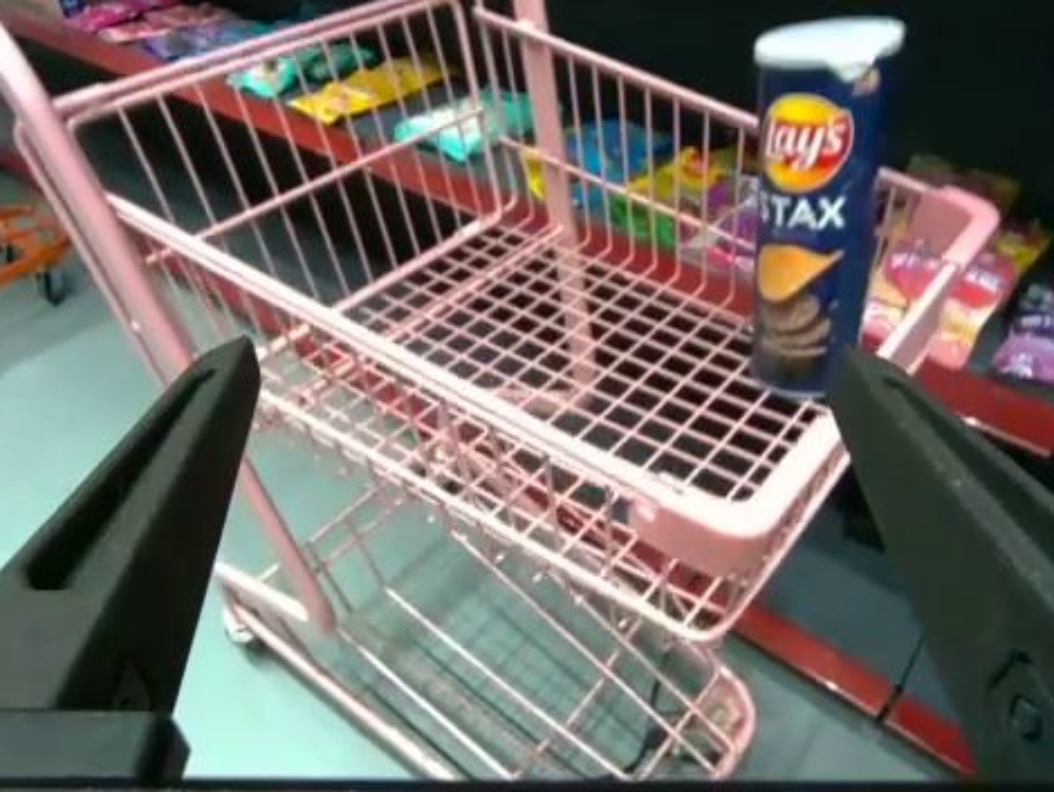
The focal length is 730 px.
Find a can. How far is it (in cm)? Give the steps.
Position in the image: (826, 209)
Edges: (758, 196), (875, 213)
Span in the image = sqrt((875 - 758)^2 + (213 - 196)^2) = 118 px
True span: about 6.1 cm
Distance from the camera = focal length * true span / span in the image = 730 * 6.1 / 118 = 37.7 cm
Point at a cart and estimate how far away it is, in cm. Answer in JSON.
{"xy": [718, 512], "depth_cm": 24.5}
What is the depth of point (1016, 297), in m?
0.683
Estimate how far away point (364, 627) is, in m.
0.959
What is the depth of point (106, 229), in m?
0.388
